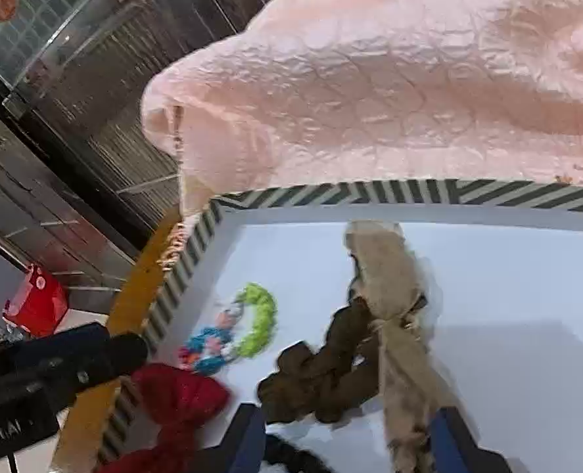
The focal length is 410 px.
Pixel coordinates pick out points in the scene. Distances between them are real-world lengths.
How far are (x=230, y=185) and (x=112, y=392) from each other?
201 mm

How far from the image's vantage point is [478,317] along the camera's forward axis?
0.614 ft

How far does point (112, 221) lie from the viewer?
1.313 metres

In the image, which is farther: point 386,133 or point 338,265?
point 386,133

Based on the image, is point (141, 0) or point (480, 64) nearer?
point (480, 64)

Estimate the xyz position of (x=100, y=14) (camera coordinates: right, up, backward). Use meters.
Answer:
(-0.391, 0.460, -0.658)

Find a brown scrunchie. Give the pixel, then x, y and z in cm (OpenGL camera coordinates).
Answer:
(323,368), at (1.5, -6.5, -19.2)

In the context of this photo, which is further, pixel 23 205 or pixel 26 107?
pixel 23 205

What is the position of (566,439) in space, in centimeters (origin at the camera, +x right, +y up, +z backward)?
(12.0, -8.5, -12.9)

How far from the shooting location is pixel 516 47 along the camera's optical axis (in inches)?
7.95

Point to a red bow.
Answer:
(169, 420)

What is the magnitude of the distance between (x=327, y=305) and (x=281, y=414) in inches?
2.92

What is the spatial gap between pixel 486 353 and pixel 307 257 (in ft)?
0.443

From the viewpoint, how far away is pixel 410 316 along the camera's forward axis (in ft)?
0.610

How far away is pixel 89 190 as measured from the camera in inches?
48.42

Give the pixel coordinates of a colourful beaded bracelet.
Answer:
(241, 328)

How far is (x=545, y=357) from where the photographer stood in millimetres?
157

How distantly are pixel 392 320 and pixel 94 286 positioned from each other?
2358mm

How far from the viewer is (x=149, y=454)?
201 mm

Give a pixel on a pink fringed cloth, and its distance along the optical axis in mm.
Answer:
[527, 46], 203 mm

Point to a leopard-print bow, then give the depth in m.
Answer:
(396,295), 0.186 m

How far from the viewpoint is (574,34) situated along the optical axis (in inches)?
7.63
